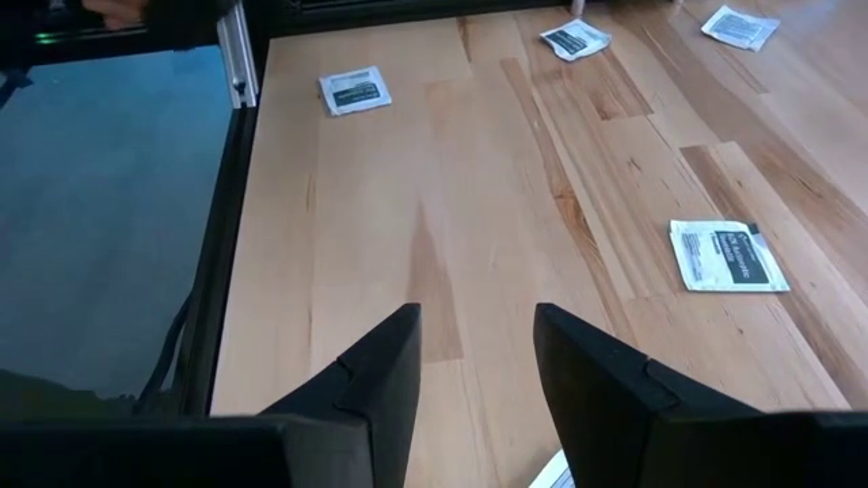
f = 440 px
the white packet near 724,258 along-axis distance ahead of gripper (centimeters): 15
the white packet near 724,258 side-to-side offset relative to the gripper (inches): 6 right
